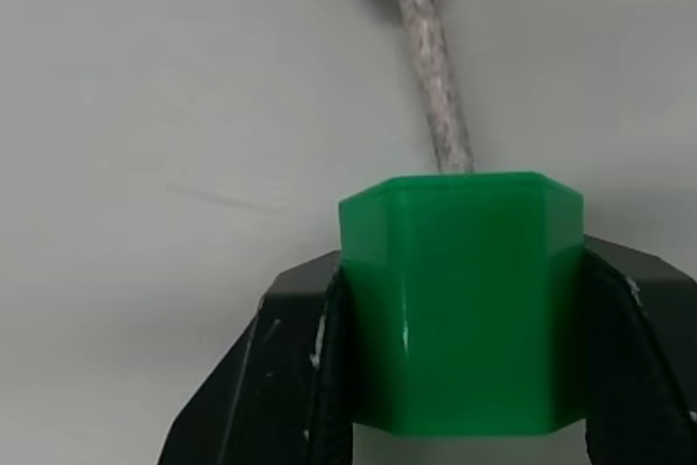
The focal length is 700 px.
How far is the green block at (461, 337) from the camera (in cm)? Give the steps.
Real size ≈ 2.9 cm
Endpoints: (461, 176), (461, 433)
Apparent size = 433 - 176 = 257 px
Depth = focal length * real size / apparent size = 700 * 2.9 / 257 = 7.9 cm
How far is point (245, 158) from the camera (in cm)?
10.4
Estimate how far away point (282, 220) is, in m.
0.103
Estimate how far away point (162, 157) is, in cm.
10.5
